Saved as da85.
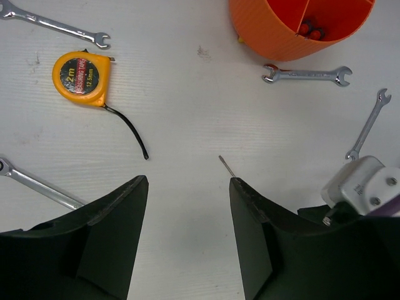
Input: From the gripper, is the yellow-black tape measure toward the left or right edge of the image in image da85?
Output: left
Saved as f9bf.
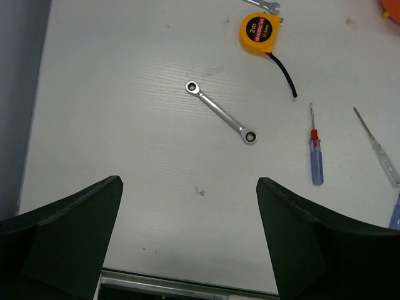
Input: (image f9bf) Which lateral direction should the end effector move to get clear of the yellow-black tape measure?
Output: left
